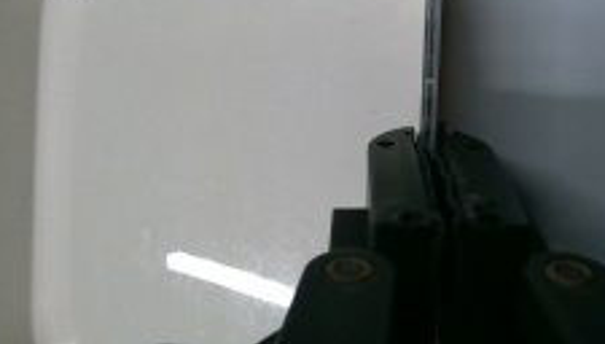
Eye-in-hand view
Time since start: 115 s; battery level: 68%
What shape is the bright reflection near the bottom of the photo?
A narrow slanted streak
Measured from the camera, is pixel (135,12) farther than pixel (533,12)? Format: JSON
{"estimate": true}
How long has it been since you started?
115 s
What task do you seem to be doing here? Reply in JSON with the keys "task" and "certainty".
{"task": "gripping or handling something by its thin edge", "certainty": "medium"}
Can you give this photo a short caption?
Black gripper at a thin upright edge
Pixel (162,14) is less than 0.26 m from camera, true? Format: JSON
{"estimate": true}
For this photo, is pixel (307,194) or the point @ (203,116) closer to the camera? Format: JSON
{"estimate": "pixel (307,194)"}
